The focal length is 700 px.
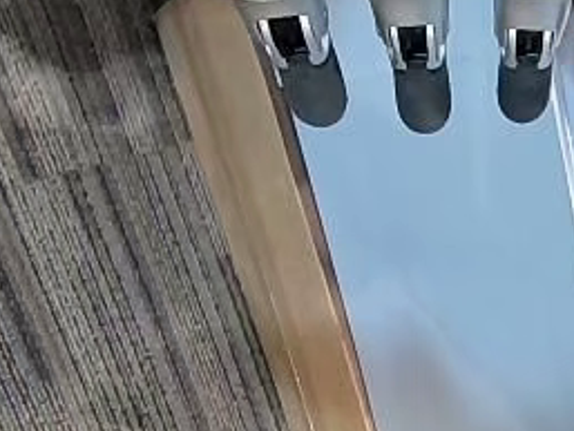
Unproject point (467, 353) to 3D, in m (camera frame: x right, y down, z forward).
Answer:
(0.072, 0.056, 0.274)

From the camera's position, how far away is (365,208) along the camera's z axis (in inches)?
14.16

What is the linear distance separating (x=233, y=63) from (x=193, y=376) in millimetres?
263

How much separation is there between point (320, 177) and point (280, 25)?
0.895ft

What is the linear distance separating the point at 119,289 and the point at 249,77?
0.215 m

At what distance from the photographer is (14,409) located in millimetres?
562

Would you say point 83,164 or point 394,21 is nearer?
point 394,21

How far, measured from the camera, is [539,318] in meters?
0.209

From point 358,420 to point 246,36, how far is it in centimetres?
25.0

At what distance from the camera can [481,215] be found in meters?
0.235

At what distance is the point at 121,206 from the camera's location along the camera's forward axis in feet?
1.907

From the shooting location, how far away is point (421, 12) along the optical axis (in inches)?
5.80

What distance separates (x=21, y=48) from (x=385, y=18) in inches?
18.25

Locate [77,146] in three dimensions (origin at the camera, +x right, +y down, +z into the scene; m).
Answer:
(-0.147, -0.049, 0.574)

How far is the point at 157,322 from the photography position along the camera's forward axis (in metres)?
0.588

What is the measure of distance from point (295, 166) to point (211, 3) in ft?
0.389

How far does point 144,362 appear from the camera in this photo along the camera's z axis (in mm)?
586

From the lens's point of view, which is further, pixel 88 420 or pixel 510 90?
pixel 88 420

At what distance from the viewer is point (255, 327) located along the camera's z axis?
1.993 ft

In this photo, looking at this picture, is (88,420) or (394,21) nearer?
(394,21)

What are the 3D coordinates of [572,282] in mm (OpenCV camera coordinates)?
(79, 18, 185)
